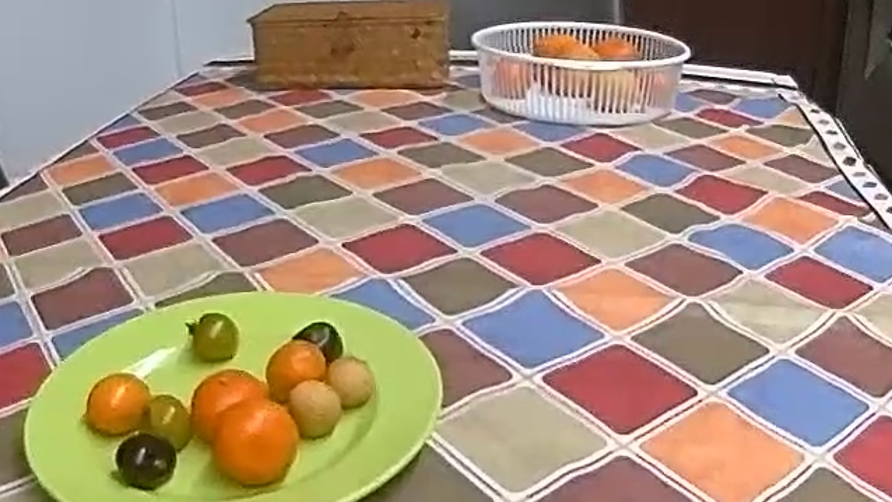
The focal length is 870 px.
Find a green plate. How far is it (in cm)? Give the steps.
Pixel: (376, 438)
Endpoints: (23, 445), (440, 386)
Size in the image = √((440 - 23)² + (445 - 386)²) = 421 px
Real size ≈ 21.8 cm
Distance = focal length · real size / size in the image = 870 · 21.8 / 421 = 45.0 cm
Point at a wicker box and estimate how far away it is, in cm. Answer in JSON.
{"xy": [306, 41], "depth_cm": 105.4}
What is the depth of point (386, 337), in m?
0.49
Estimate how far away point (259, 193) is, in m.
0.75
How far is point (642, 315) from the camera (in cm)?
54.3
